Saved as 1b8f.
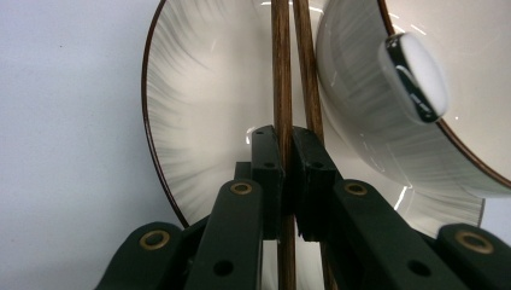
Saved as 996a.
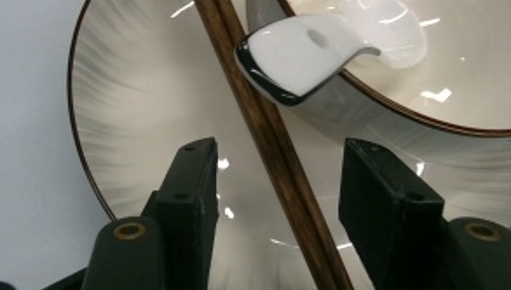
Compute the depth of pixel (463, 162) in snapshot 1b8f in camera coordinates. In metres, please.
0.073 metres.
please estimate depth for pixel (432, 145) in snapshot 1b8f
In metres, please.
0.074 metres.
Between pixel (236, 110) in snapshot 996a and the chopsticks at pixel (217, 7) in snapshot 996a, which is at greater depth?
Pixel (236, 110) in snapshot 996a.
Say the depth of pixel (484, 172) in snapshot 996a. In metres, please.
0.161 metres.
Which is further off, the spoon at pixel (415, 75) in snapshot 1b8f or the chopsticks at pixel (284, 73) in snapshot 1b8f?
The chopsticks.
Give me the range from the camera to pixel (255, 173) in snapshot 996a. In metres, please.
0.154 metres.
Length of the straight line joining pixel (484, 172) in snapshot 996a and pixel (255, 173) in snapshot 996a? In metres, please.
0.096 metres.
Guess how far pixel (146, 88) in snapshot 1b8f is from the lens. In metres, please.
0.085 metres.
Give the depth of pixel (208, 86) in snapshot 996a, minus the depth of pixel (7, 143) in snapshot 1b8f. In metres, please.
0.069 metres.
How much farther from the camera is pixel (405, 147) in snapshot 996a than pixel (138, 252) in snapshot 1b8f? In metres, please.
0.040 metres.
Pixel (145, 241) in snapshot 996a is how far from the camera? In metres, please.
0.067 metres.
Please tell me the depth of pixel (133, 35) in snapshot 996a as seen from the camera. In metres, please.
0.154 metres.
